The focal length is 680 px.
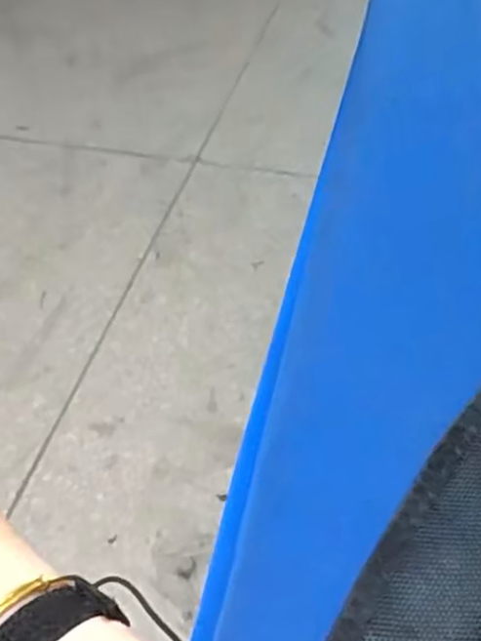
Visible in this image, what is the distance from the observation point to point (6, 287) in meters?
1.52

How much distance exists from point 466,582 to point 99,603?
0.16 metres

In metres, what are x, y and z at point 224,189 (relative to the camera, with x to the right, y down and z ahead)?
(-0.032, -0.304, 1.621)

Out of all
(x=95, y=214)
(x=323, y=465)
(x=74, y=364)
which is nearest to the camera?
(x=323, y=465)

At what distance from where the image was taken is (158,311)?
1.41 m

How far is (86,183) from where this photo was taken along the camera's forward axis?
160.9 cm

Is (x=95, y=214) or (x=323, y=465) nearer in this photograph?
(x=323, y=465)

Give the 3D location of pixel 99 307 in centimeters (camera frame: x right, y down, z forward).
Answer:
(-28.0, -2.4, 141.8)

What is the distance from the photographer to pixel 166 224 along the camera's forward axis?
1.56 m

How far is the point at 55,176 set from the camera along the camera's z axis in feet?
5.31

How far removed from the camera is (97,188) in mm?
1602

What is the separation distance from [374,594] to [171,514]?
85.0cm

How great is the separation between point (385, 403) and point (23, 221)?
1.23 m

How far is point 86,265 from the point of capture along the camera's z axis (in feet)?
4.98

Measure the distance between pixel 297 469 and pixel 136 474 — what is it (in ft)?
1.96

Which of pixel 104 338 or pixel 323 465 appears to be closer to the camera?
pixel 323 465

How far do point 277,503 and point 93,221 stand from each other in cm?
108.5

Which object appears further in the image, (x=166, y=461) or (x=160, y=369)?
(x=160, y=369)

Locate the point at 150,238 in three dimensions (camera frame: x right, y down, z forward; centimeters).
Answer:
(-18.7, -17.4, 150.0)

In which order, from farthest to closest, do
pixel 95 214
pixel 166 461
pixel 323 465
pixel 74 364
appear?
1. pixel 95 214
2. pixel 74 364
3. pixel 166 461
4. pixel 323 465

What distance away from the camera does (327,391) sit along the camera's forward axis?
0.60 m

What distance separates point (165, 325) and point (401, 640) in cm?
114.0

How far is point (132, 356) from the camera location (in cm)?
136.0
